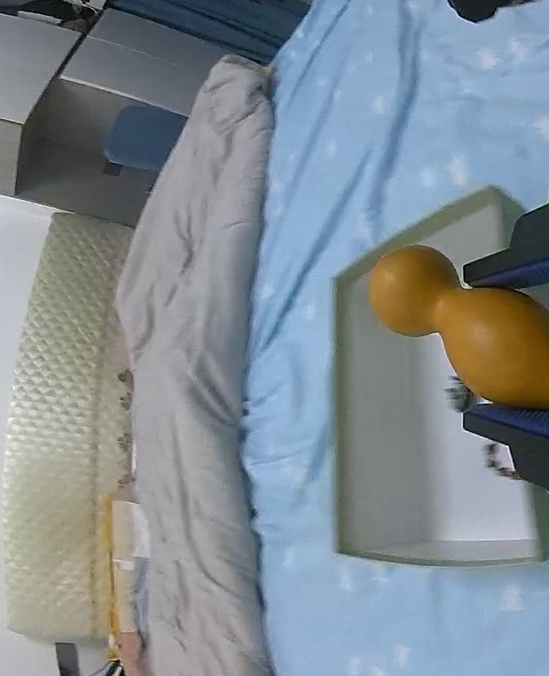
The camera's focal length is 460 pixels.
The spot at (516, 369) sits 9.4 centimetres from the camera.
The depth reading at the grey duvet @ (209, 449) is 73.0 centimetres.
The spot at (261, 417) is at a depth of 71.4 centimetres.
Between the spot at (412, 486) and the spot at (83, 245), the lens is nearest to the spot at (412, 486).
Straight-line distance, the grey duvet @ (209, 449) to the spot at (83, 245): 153.5 centimetres.
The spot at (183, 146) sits 119.8 centimetres from the camera.
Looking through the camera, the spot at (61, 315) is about 176.7 centimetres away.
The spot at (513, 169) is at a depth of 37.1 centimetres.
